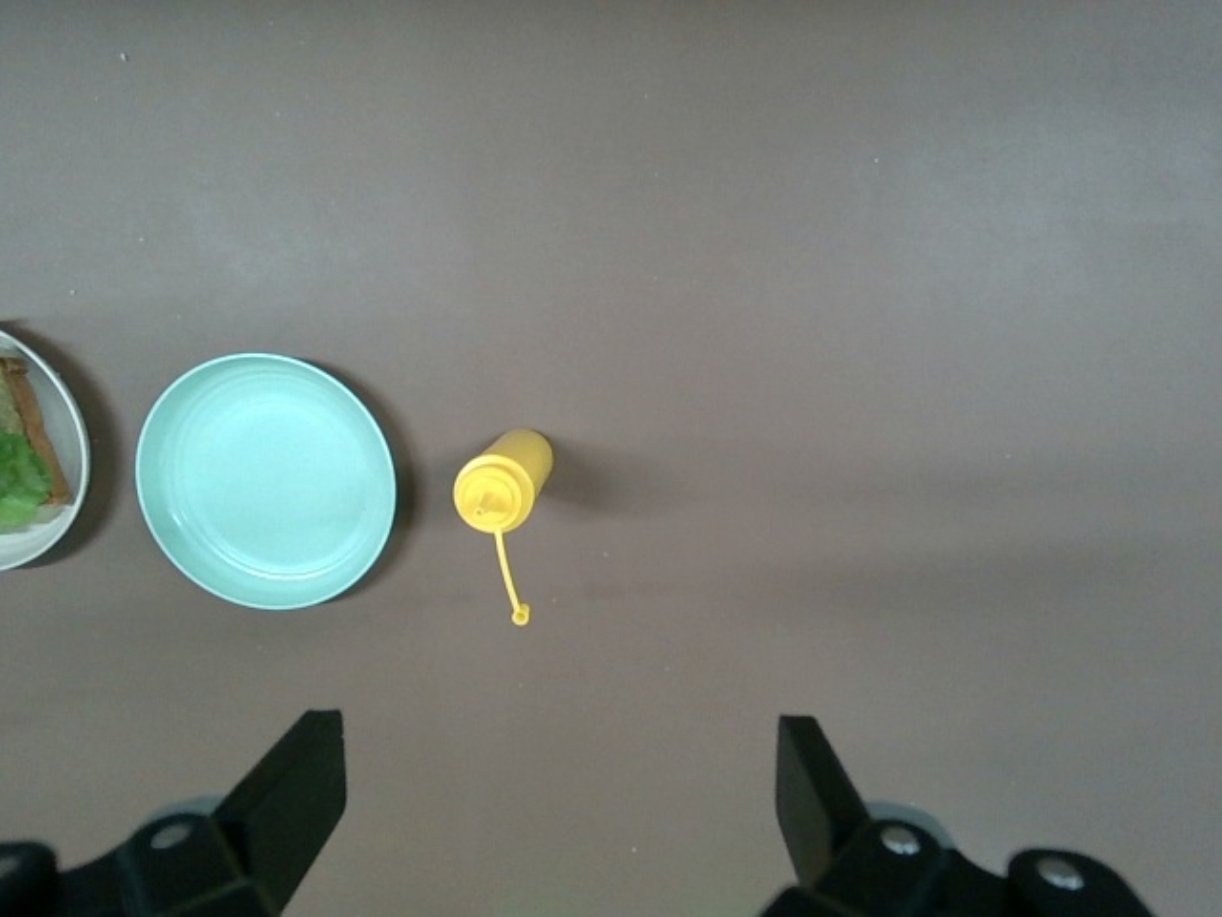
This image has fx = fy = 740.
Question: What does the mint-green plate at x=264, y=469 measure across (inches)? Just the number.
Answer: 7.8

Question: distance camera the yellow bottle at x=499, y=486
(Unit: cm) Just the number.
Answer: 42.3

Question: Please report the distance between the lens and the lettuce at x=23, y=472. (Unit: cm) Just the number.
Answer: 55.8

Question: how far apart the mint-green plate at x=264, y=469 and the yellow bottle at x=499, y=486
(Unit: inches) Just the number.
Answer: 10.1

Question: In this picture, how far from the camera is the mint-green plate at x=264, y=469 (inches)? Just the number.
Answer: 22.6

